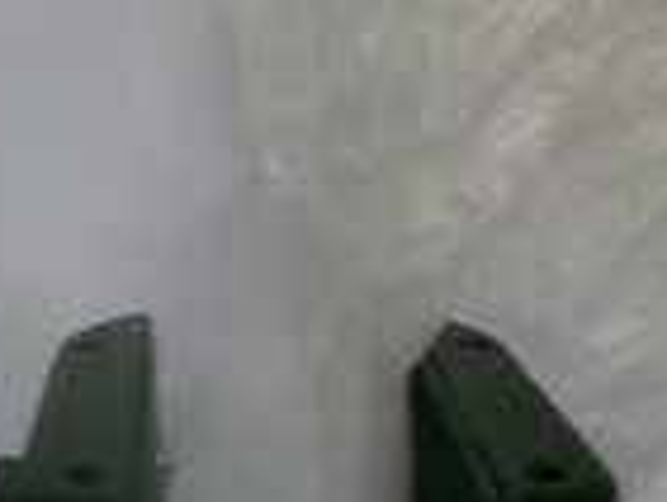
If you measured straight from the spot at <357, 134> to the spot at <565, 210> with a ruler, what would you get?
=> 3 centimetres
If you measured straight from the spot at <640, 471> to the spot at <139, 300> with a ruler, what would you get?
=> 7 centimetres
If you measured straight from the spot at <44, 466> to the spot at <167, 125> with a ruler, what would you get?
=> 8 centimetres
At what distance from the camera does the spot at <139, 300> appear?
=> Looks like 14 centimetres.
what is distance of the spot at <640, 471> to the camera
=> Its depth is about 14 centimetres.
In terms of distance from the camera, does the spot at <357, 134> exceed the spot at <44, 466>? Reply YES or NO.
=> YES
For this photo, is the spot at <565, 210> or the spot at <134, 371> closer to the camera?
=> Should be the spot at <134, 371>.
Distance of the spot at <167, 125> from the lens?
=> I'd say 15 centimetres.
